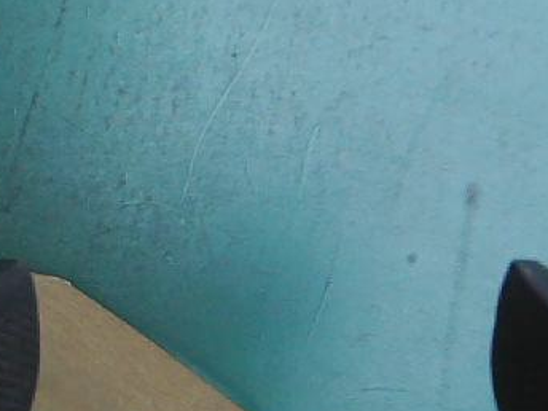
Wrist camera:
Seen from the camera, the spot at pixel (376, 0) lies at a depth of 0.34m.
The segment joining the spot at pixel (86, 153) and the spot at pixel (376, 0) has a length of 0.14m.
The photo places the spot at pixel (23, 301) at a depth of 0.12m.
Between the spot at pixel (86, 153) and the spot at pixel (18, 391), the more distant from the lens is the spot at pixel (86, 153).
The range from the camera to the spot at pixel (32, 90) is 0.34m.
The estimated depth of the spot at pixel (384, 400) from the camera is 0.34m.
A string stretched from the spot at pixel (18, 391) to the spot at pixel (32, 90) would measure 0.24m.
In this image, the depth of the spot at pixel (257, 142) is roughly 0.34m.
